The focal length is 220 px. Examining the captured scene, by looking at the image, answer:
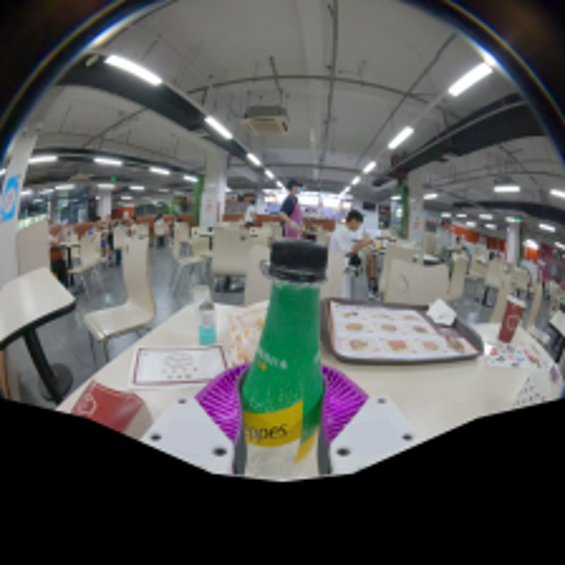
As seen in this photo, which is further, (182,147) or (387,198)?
(387,198)

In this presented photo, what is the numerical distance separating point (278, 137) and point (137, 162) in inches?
152.74

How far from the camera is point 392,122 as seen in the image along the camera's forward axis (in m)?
3.182

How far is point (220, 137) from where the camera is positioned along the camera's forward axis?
4024 millimetres

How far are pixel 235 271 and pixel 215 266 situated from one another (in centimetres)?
18.0

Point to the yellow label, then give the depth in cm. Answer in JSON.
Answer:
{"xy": [273, 425], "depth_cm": 9.2}

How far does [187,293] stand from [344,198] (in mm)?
6290

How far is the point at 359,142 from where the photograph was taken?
4.596 meters

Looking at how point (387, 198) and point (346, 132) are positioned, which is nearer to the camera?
point (346, 132)

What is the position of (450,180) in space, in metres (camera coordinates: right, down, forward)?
(5.207, -3.160, 4.782)

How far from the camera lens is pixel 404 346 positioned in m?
0.382

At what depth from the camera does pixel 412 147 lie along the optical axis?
13.491 feet

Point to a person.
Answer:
(293, 220)

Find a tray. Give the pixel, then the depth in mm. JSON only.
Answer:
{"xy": [399, 331], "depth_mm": 445}

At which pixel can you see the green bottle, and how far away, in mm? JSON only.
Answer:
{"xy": [283, 354], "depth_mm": 93}

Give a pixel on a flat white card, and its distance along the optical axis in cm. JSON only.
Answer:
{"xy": [177, 366], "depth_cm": 29.8}

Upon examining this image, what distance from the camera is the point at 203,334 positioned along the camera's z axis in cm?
36.3

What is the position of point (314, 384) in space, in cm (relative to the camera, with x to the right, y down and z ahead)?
(1.4, 5.0, 9.7)

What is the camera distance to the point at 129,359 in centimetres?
28.7

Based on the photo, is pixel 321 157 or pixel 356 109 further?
pixel 321 157

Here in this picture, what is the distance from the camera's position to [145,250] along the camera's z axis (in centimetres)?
91.0

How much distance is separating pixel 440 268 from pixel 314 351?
89.2 cm

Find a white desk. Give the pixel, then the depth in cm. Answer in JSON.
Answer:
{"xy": [455, 392], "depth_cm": 23.8}
